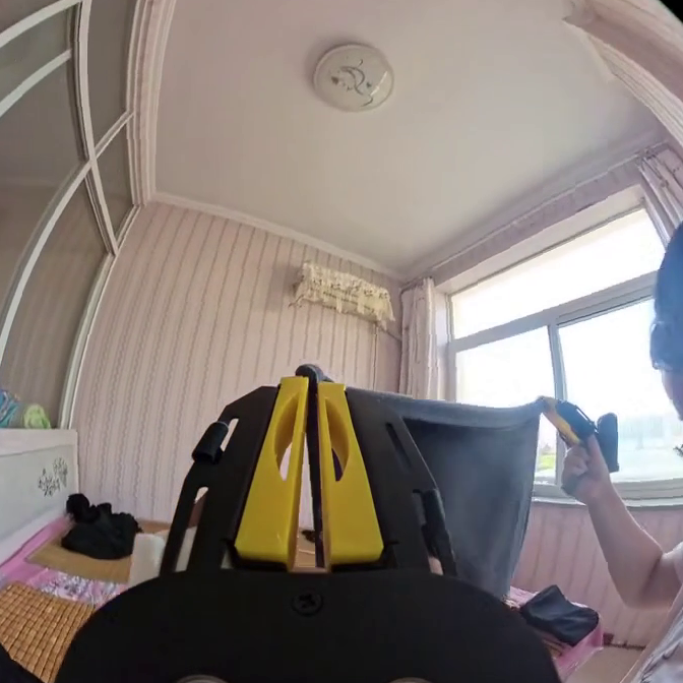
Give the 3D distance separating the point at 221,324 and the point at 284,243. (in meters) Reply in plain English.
The point at 284,243 lies at a distance from the point at 221,324 of about 1.02 m.

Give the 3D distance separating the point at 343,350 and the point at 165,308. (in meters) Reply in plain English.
The point at 165,308 lies at a distance from the point at 343,350 of about 1.49 m.

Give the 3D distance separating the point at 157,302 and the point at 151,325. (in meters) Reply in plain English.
The point at 151,325 lies at a distance from the point at 157,302 of about 0.19 m.

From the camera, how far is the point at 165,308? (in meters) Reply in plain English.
The distance from the camera to the point at 165,308 is 1.83 m.

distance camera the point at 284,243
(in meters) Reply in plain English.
Seen from the camera, the point at 284,243 lies at a depth of 2.56 m.

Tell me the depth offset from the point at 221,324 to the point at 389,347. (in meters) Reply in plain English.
The range offset of the point at 389,347 beyond the point at 221,324 is 0.77 m.

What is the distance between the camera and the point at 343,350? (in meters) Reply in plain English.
The point at 343,350 is at a depth of 2.51 m.

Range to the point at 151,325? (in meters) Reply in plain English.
In camera coordinates, the point at 151,325 has a depth of 1.74 m.

